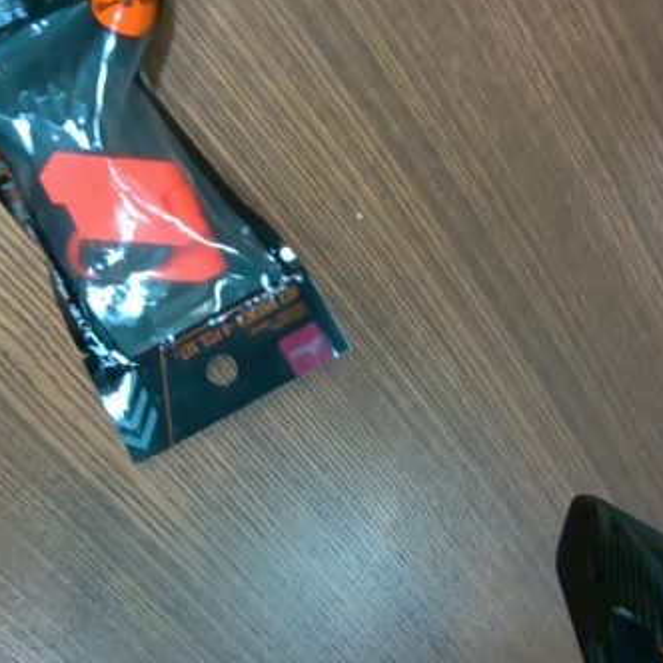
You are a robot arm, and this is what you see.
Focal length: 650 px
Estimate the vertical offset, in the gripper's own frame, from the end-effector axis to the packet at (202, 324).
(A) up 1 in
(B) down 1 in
(B) down 1 in
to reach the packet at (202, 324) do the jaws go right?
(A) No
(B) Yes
(A) No
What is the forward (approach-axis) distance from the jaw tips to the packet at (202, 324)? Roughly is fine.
4 in
